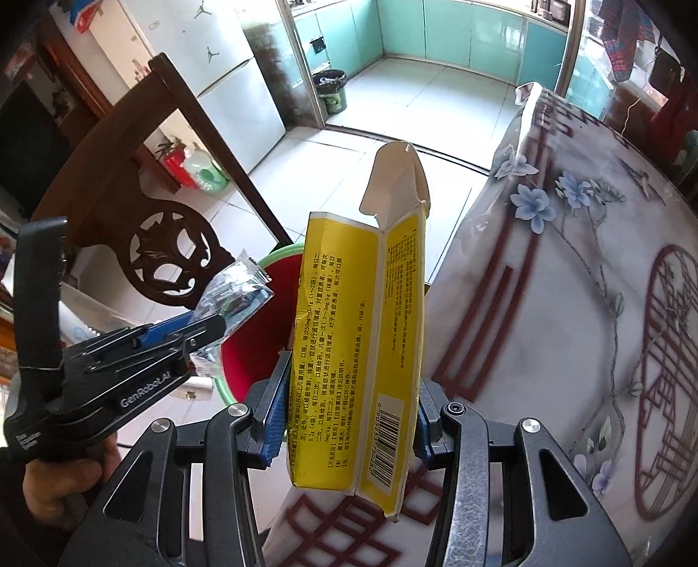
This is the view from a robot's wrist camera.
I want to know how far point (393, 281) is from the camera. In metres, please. 0.094 metres
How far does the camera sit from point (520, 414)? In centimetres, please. 16.4 centimetres
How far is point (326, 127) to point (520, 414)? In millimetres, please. 1772 millimetres
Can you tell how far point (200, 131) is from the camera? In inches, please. 12.6 inches
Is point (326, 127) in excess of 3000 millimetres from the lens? no
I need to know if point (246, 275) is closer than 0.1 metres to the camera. no
